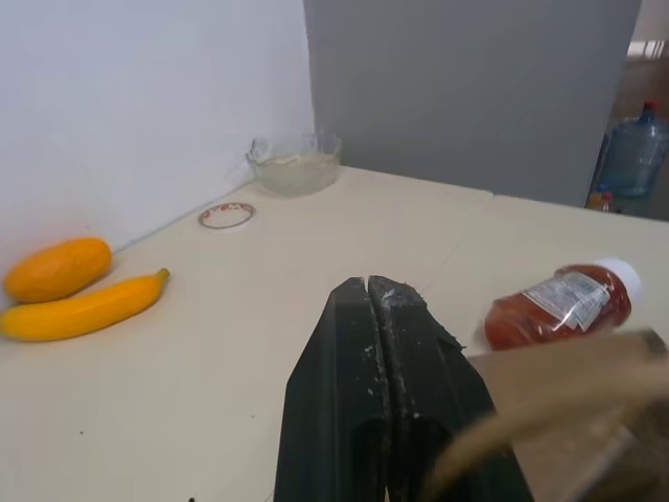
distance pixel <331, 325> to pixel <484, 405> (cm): 2.8
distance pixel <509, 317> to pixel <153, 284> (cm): 36.6
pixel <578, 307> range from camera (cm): 32.0
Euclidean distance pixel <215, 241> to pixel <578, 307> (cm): 44.0
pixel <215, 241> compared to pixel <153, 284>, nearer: pixel <153, 284>
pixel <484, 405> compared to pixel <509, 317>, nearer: pixel <484, 405>
